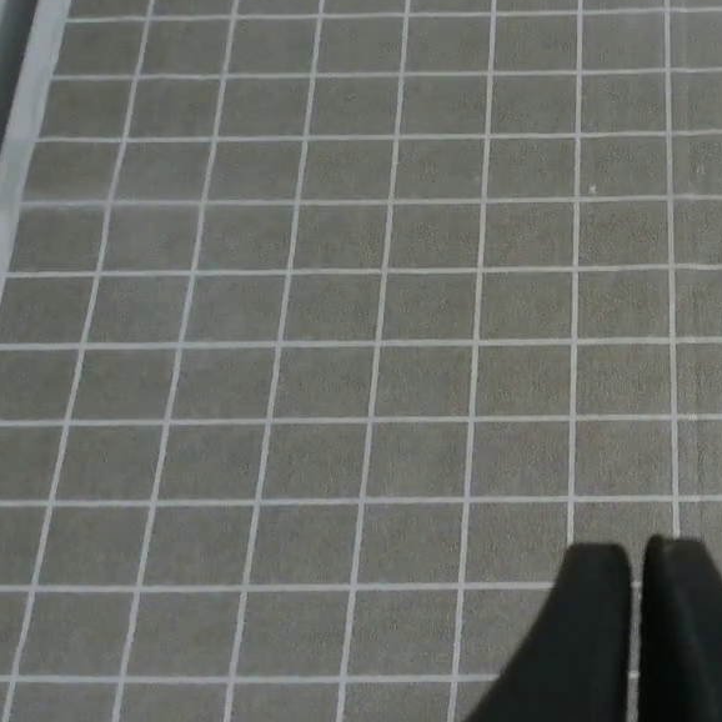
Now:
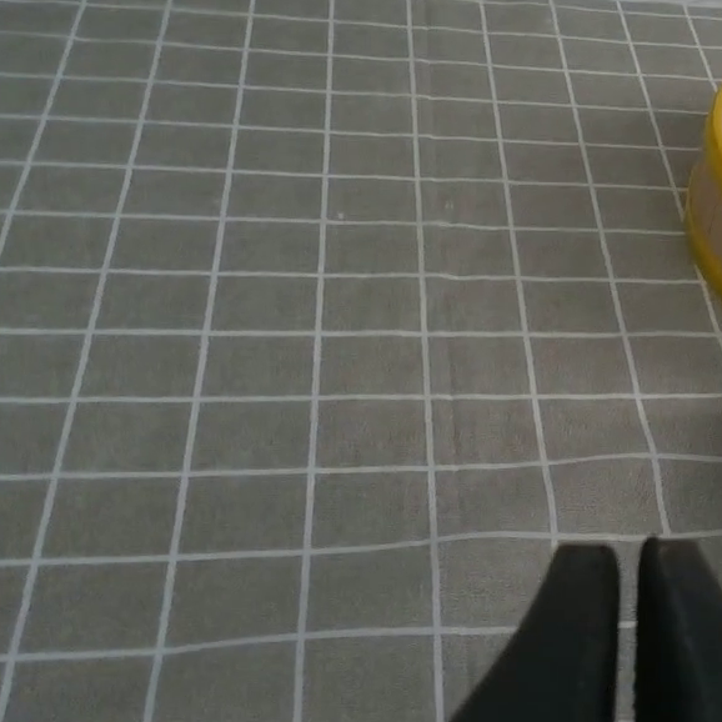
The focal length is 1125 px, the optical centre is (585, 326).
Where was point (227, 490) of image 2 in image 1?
[502, 518]
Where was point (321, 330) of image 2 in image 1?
[577, 337]
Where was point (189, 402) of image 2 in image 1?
[465, 423]
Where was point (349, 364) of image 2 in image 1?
[602, 377]
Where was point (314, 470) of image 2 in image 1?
[573, 498]
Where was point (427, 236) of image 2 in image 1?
[677, 214]
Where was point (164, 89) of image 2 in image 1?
[420, 25]
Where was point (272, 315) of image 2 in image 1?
[531, 320]
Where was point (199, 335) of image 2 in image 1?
[470, 345]
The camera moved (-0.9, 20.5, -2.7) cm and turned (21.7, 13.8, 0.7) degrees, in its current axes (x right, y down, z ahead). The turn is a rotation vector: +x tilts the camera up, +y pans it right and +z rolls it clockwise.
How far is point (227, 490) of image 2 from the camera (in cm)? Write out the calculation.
Same point in image 1: (502, 518)
Lens distortion: small
With the camera's turn undone = (502, 518) rotated by (-21.7, -13.8, -0.7) degrees = (184, 1043)
Parallax in y = 1043 − 490 = 553 px
Pixels from centre = 1043 − 326 = 717 px
Depth = (focal length × move down − pixels from centre × move ahead) / parallax = (1125 × 20.5 − 717 × (-2.7)) / 553 = (23062.5 − (-1935.9)) / 553 = 24998.4 / 553 = 45.2 cm
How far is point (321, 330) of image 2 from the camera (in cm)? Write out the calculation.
Same point in image 1: (577, 337)
Lens distortion: small
With the camera's turn undone = (577, 337) rotated by (-21.7, -13.8, -0.7) degrees = (287, 799)
Parallax in y = 799 − 330 = 469 px
Pixels from centre = 799 − 326 = 473 px
Depth = (focal length × move down − pixels from centre × move ahead) / parallax = (1125 × 20.5 − 473 × (-2.7)) / 469 = (23062.5 − (-1277.1)) / 469 = 24339.6 / 469 = 51.9 cm
